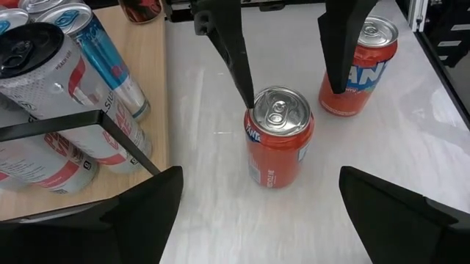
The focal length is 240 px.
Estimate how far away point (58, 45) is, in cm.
15.4
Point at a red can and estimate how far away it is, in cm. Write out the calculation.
Position in the image: (277, 122)
Endpoints: (244, 125), (307, 148)
Size in the image = √((307 - 244)² + (148 - 125)²) = 67 px
Real size ≈ 6.0 cm
Depth = focal length × real size / size in the image = 240 × 6.0 / 67 = 21.5 cm
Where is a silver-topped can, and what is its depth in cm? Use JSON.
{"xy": [72, 17], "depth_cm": 21.1}
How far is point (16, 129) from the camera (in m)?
0.146
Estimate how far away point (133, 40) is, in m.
0.402
